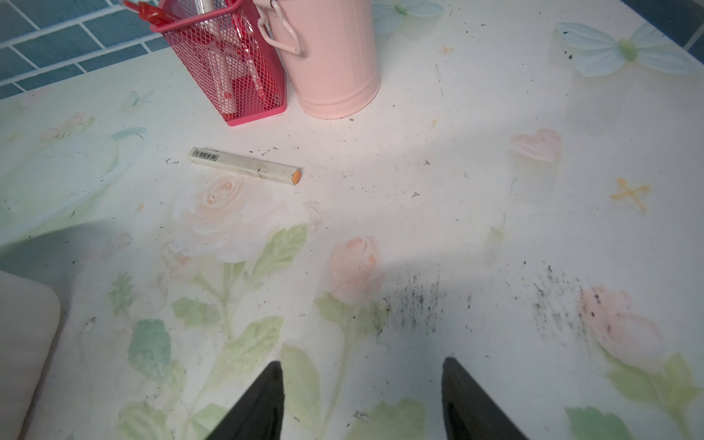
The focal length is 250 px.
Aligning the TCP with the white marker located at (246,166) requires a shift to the left.
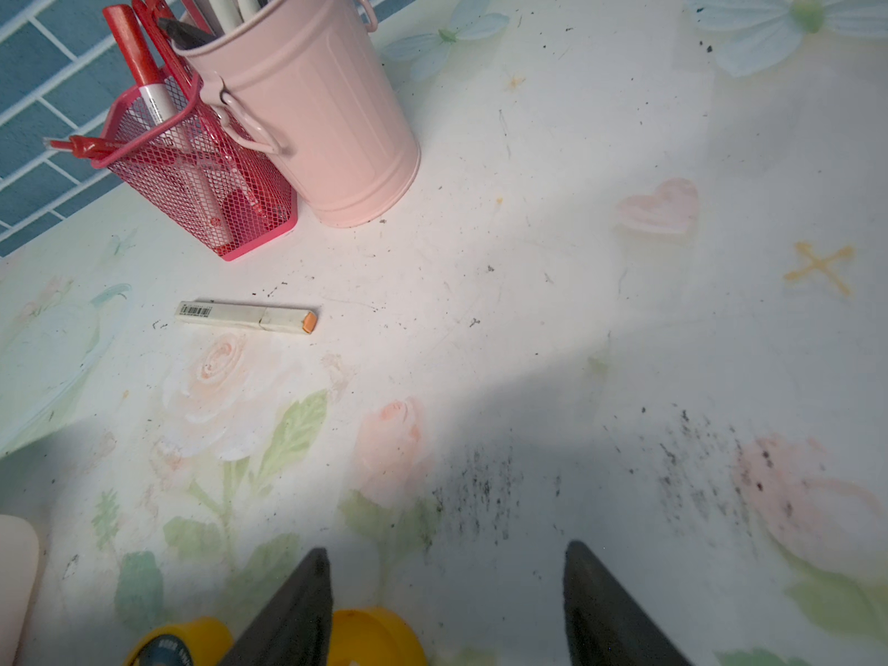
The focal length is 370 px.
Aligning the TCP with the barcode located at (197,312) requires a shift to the left.
